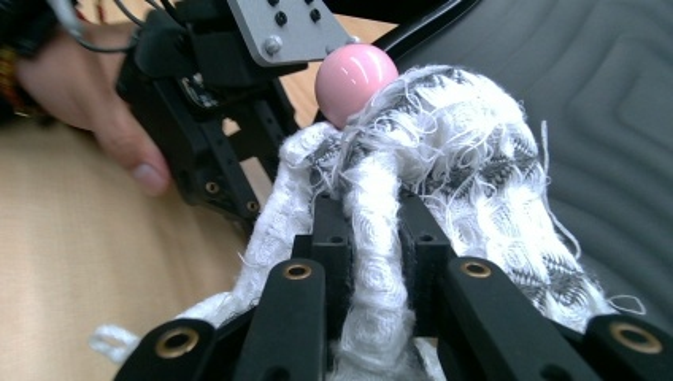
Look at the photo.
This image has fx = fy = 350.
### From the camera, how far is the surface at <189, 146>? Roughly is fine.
About 6 inches.

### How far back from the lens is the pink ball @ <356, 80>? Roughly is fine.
About 4 inches.

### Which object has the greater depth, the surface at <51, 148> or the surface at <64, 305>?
The surface at <51, 148>.

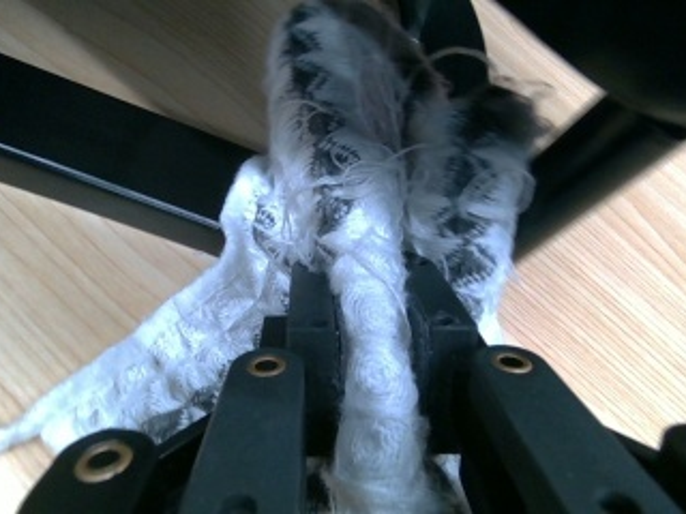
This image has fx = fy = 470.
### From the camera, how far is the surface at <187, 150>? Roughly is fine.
About 4 inches.

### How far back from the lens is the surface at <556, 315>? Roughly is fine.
About 6 inches.

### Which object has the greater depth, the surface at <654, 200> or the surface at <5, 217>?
The surface at <654, 200>.

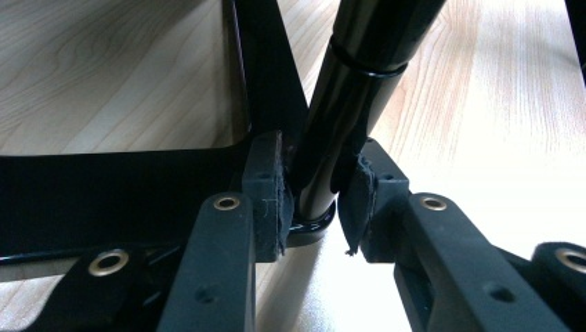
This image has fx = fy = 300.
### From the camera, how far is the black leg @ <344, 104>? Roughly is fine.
About 3 inches.

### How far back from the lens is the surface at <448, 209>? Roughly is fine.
About 3 inches.

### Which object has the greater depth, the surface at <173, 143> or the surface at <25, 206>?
The surface at <173, 143>.

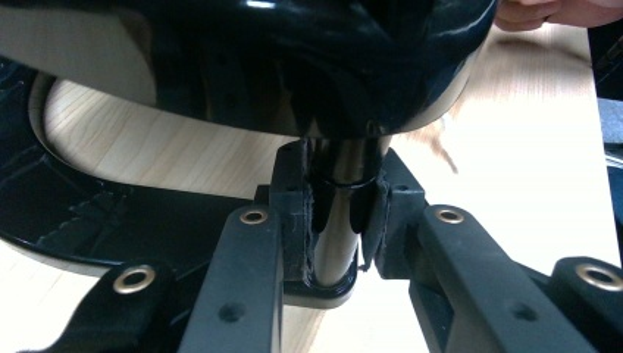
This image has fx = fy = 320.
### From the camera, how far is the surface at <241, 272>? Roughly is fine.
About 2 inches.

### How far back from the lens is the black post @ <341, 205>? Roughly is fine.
About 3 inches.

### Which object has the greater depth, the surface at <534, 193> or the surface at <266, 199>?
The surface at <534, 193>.

